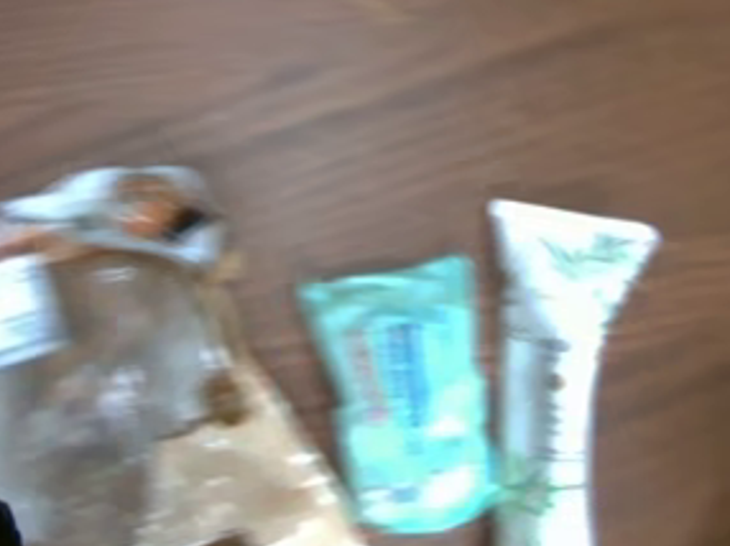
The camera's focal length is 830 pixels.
<question>Next: overall length of the small teal packet.</question>
<answer>4.7 inches</answer>
<question>Do you know how wide the small teal packet is?</question>
<answer>2.7 inches</answer>
<question>How distant is the tube at pixel column 573, row 253 from the small teal packet at pixel column 389, row 317?</question>
<answer>3.6 inches</answer>
